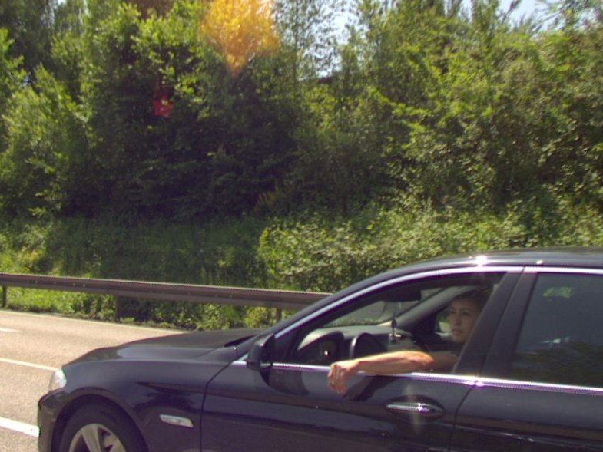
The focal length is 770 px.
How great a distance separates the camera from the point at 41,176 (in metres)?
22.9

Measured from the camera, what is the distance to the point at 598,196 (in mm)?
14279

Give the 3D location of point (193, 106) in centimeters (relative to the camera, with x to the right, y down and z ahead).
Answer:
(-250, -270, 1764)

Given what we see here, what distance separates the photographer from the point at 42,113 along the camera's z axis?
71.7 feet

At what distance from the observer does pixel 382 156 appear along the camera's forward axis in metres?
17.4

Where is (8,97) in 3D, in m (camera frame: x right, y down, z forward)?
(-10.66, -4.57, 26.70)

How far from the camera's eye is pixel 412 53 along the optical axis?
754 inches

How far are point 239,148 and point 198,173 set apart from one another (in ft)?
7.88

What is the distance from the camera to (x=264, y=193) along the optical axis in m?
18.3

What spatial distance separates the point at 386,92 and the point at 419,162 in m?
4.13

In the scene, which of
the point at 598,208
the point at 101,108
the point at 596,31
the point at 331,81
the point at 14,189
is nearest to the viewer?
the point at 598,208

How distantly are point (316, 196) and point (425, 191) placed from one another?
260cm

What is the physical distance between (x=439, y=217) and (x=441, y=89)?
3.10 metres

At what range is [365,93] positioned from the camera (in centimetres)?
1949

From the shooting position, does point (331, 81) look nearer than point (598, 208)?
No

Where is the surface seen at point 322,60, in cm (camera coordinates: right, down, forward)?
(46, -392, 1896)

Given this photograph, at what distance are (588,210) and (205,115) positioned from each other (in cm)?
872

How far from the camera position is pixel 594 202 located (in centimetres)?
1452

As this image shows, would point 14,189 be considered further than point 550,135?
Yes

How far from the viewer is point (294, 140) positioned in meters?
18.7

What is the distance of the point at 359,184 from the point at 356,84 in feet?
7.92

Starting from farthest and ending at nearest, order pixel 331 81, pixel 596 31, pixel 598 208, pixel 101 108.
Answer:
pixel 331 81
pixel 101 108
pixel 596 31
pixel 598 208

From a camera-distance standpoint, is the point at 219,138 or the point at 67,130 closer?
the point at 219,138
